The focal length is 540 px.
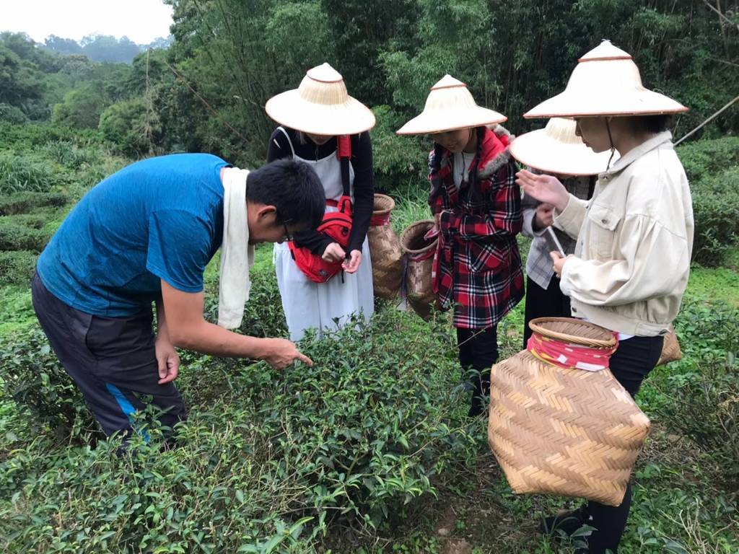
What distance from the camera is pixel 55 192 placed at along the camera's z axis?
1266 cm

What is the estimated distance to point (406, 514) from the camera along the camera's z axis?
2078 mm

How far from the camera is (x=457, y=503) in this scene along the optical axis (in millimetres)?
2287

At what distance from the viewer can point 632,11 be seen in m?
10.3

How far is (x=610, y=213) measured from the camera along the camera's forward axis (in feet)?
5.49

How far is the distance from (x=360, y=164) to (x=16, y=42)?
63847 millimetres

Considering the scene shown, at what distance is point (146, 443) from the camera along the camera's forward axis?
177 centimetres

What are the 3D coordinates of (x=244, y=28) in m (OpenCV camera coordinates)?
(-2.61, -5.18, 11.22)

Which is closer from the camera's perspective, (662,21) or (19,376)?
(19,376)

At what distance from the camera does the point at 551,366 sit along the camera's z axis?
1653 mm

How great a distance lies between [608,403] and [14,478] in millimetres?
1849

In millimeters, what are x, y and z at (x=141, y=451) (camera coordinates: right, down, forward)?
(-725, 555, 1710)

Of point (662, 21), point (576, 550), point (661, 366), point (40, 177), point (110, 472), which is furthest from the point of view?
point (40, 177)

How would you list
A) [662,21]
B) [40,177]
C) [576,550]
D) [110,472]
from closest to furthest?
[110,472] < [576,550] < [662,21] < [40,177]

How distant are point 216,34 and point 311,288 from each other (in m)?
11.4

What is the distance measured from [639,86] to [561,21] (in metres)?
10.00

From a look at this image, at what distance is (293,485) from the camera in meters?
1.67

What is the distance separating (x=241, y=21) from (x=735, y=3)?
34.9 feet

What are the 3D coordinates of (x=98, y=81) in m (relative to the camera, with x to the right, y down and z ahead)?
(-18.07, -13.07, 35.94)

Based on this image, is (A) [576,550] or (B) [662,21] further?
(B) [662,21]

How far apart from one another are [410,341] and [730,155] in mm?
8789

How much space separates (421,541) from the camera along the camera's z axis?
207 cm

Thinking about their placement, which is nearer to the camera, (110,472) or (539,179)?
(110,472)
